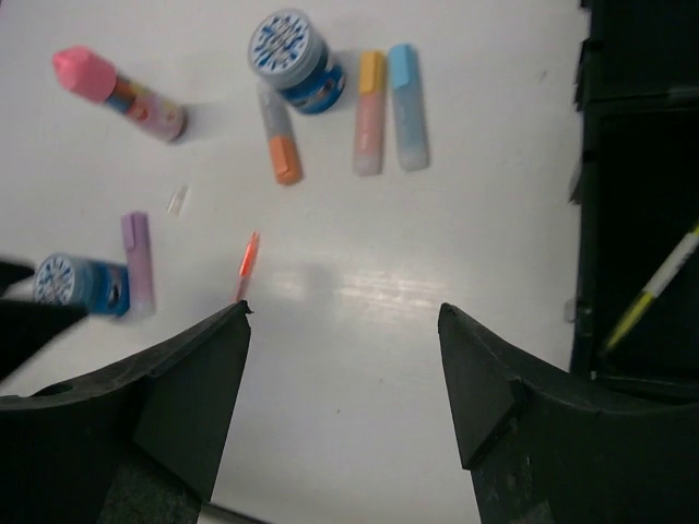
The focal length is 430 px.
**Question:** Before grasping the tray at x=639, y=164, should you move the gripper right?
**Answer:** Yes.

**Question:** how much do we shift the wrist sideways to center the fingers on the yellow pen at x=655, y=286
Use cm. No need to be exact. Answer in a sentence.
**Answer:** The side offset from the fingertips to the yellow pen at x=655, y=286 works out to 20 cm right.

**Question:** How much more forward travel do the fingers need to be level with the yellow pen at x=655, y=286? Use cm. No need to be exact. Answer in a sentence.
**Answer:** Only counting the approach direction, the yellow pen at x=655, y=286 is forward of the fingertip plane by 9 cm.

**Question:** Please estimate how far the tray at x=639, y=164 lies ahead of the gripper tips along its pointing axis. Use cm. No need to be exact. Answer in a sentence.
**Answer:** The axial distance from the jaws to the tray at x=639, y=164 is 17 cm.

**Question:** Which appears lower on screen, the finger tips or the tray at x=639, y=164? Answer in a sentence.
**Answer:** The finger tips are lower in the photo.

